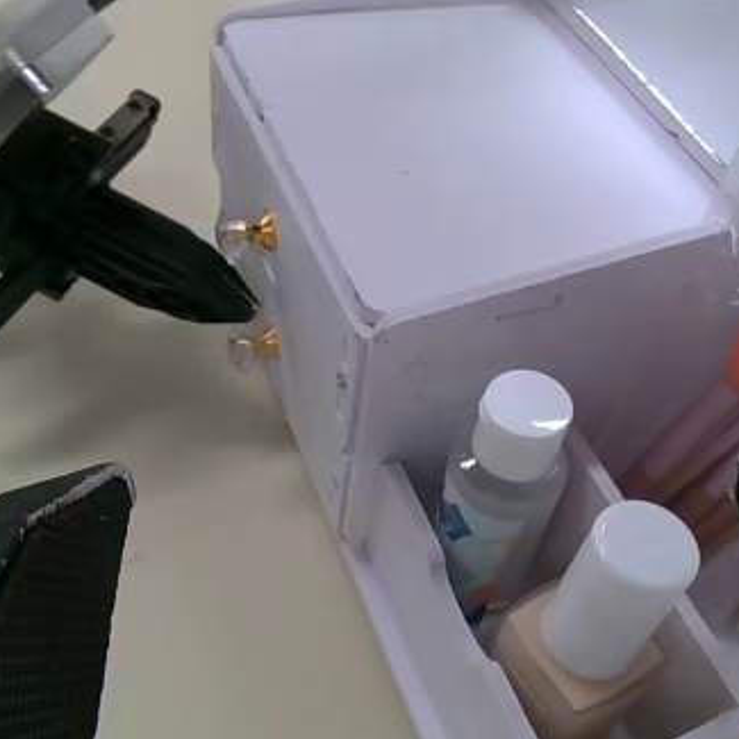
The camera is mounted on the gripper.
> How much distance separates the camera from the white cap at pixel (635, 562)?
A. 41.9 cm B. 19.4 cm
B. 19.4 cm
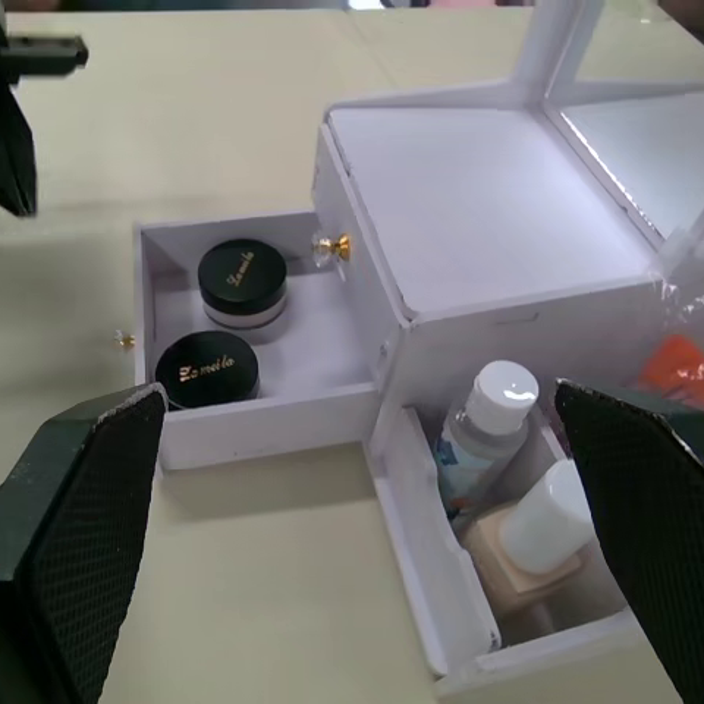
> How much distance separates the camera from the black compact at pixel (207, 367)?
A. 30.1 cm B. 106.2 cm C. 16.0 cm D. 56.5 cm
A. 30.1 cm
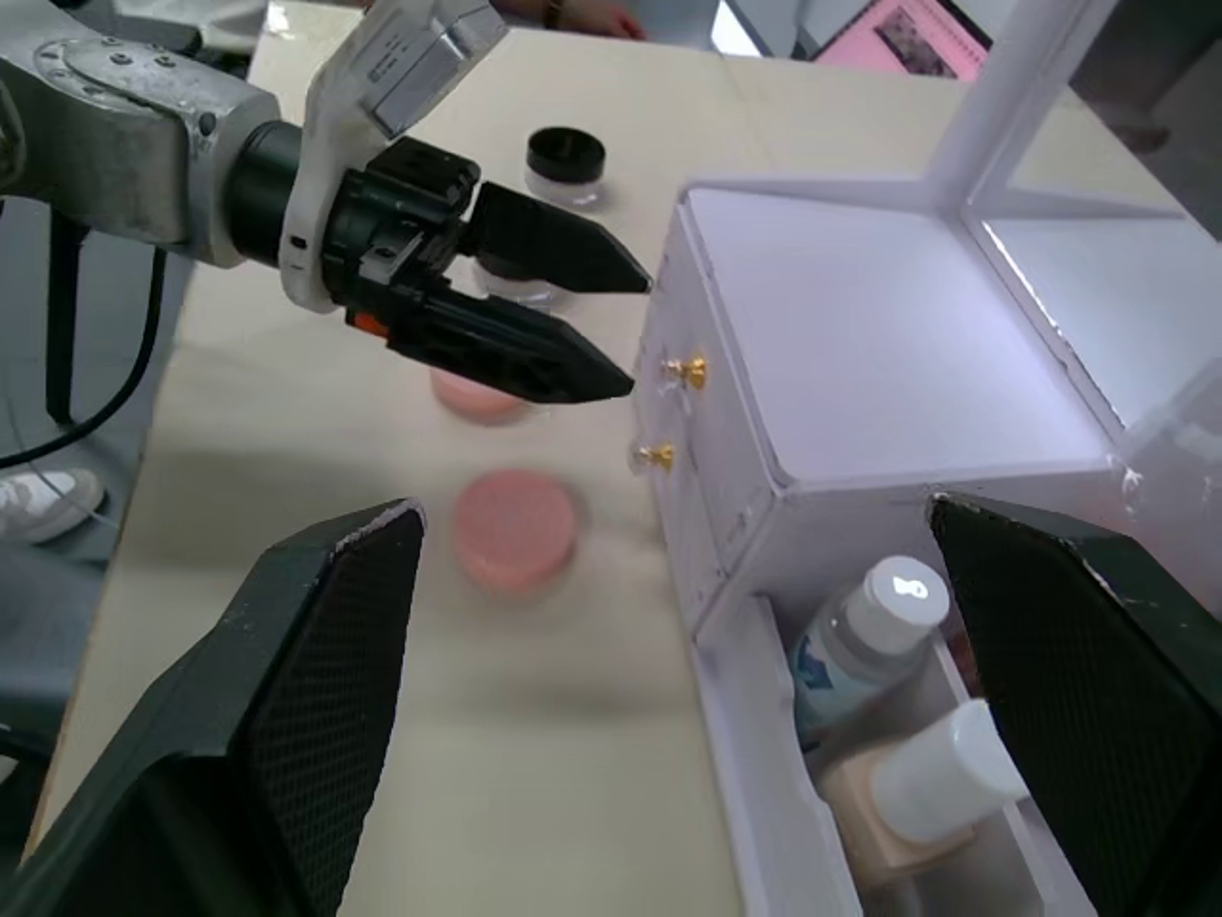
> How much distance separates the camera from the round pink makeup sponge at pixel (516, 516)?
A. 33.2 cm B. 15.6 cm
A. 33.2 cm
